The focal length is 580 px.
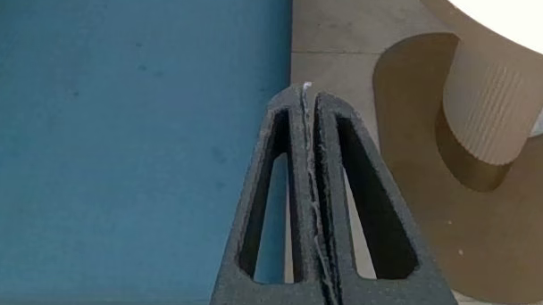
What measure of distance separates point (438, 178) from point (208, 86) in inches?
25.64

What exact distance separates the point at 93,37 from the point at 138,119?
0.175 metres

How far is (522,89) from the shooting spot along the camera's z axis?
97.4cm

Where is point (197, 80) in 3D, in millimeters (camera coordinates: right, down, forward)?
(-93, -92, 743)

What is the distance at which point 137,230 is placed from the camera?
60.1cm

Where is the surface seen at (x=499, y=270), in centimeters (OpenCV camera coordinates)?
(41.8, 21.6, 108.6)

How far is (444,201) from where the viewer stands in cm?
118.0

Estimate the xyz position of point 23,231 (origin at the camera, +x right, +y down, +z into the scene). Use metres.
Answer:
(-0.255, 0.081, 0.597)

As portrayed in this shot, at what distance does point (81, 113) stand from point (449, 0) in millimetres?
473

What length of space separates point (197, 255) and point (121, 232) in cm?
8.4

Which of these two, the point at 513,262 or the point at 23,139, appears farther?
the point at 513,262

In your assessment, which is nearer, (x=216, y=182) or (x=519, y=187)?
(x=216, y=182)

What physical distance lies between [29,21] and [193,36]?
24.2 centimetres

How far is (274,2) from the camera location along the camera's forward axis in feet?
2.809

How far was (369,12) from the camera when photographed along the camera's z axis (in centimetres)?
157.2

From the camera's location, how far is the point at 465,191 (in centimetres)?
119.3

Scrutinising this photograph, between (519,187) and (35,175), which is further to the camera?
(519,187)

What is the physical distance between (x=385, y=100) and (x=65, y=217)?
905 millimetres

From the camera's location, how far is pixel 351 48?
4.860ft

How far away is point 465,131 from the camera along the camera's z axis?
1.118 metres

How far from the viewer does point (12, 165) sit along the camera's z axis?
25.63 inches
